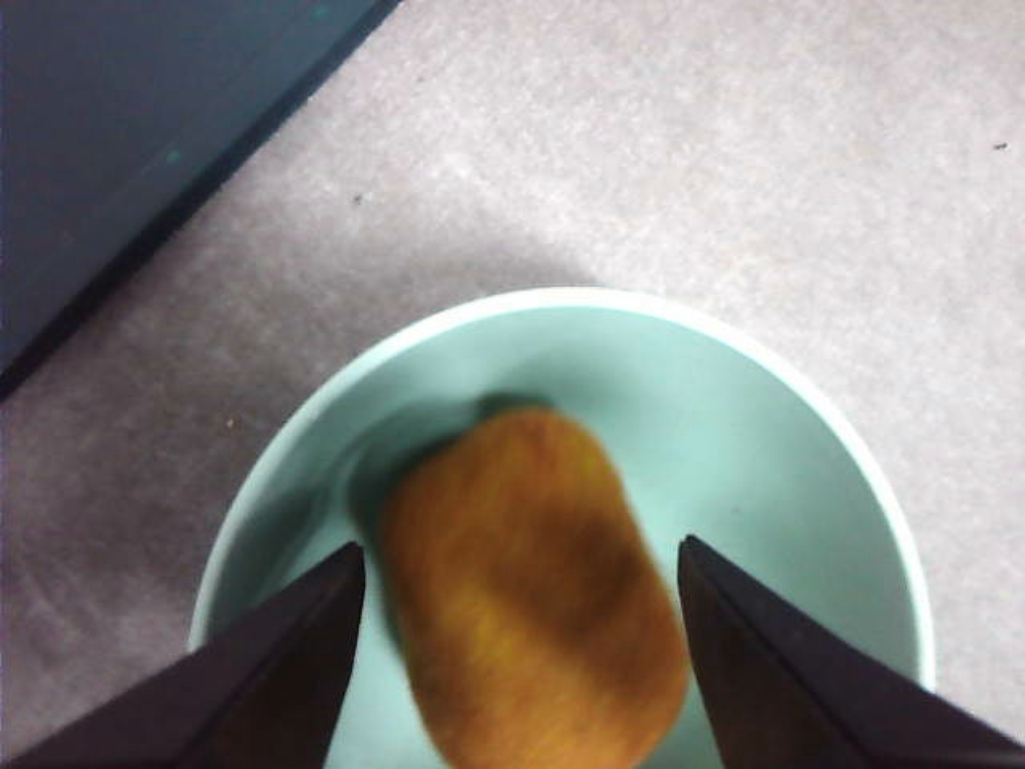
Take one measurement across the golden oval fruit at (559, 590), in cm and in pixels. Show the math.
Actual size: about 5.0 cm
Edge pixels: (401, 654), (651, 554)
Size in the image = sqrt((651 - 401)^2 + (654 - 554)^2) = 269 px
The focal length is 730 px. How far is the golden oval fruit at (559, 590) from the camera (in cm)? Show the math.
Distance = focal length * actual size / size in the image = 730 * 5.0 / 269 = 13.6 cm
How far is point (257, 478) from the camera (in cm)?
11.2
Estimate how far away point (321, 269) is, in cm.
17.1
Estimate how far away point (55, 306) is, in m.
0.15
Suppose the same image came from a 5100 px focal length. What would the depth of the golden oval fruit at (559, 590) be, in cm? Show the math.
Distance = focal length * actual size / size in the image = 5100 * 5.0 / 269 = 94.8 cm
